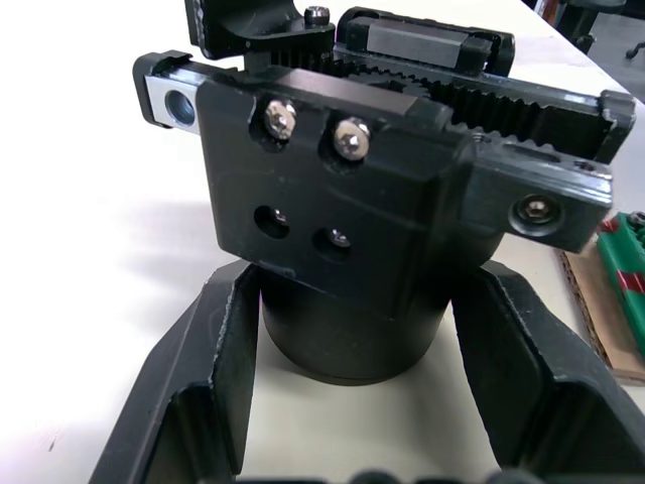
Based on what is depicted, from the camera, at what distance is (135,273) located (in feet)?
0.363

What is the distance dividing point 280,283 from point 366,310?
2.0cm

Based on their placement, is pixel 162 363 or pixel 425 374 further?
pixel 425 374

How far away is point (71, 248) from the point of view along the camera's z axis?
0.116 meters

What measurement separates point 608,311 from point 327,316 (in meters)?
0.083

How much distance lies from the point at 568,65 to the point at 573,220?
266 millimetres

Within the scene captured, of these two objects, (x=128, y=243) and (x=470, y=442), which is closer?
(x=470, y=442)

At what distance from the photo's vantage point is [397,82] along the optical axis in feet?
0.232

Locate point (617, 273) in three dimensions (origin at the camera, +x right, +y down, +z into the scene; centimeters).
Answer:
(8.3, 1.0, 11.2)

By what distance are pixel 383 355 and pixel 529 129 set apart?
5.0 centimetres

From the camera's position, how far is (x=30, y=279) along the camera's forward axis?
107 mm

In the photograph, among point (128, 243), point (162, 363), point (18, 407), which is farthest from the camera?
point (128, 243)

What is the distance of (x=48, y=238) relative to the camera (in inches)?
4.68

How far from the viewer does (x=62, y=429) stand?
3.17 inches

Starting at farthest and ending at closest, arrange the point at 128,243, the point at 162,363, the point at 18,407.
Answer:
the point at 128,243 → the point at 18,407 → the point at 162,363

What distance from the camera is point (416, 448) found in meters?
0.083

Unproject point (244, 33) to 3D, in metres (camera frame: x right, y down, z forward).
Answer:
(-0.013, -0.034, 0.066)

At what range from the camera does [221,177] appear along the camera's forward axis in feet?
0.212

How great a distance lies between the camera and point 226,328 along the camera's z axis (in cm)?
6.6

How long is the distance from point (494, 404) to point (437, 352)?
0.030m

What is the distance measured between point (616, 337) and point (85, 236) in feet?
0.496

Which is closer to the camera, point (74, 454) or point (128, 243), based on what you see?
point (74, 454)

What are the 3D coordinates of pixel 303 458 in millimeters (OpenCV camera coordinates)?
(-4, 45, 80)
